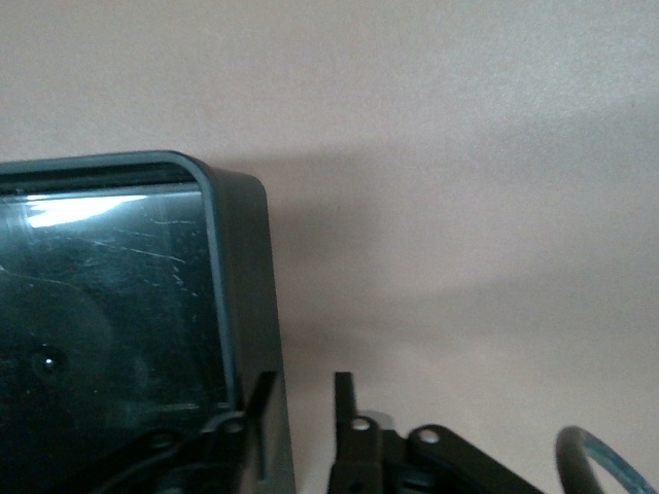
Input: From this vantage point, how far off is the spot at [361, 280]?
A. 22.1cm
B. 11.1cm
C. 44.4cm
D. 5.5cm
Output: A. 22.1cm
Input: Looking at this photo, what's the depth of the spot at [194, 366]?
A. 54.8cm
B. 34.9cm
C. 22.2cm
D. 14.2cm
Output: C. 22.2cm
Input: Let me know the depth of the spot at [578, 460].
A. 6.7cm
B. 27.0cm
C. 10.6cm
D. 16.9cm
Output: C. 10.6cm
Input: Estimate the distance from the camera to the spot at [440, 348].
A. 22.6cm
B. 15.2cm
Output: A. 22.6cm
